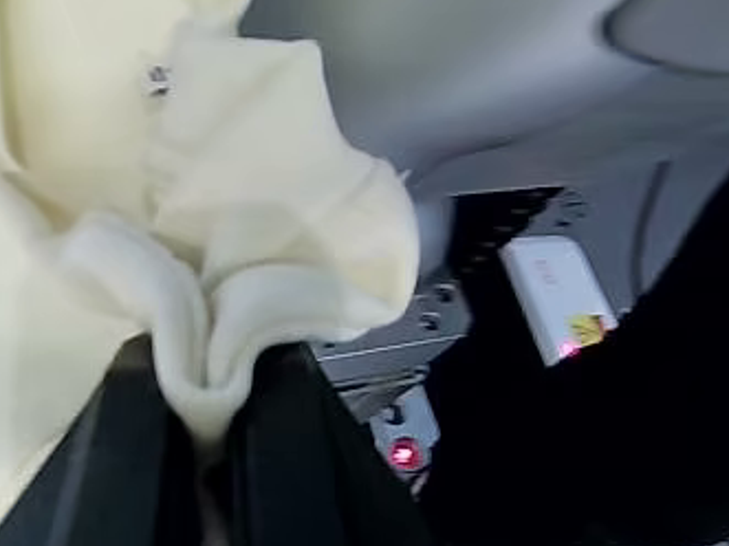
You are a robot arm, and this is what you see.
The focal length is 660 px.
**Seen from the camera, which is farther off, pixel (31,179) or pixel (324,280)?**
Pixel (31,179).

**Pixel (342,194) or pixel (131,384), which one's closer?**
Closer: pixel (131,384)

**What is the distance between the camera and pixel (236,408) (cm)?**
That's 6.7 cm.

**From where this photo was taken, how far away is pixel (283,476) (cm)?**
It's about 6.2 cm away.

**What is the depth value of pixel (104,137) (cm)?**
It's roughly 11.5 cm from the lens.

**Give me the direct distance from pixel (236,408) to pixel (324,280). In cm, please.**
Just about 2.1 cm.

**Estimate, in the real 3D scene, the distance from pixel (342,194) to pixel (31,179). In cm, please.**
About 6.4 cm.

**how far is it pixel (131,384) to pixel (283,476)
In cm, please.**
Best guess: 1.8 cm.

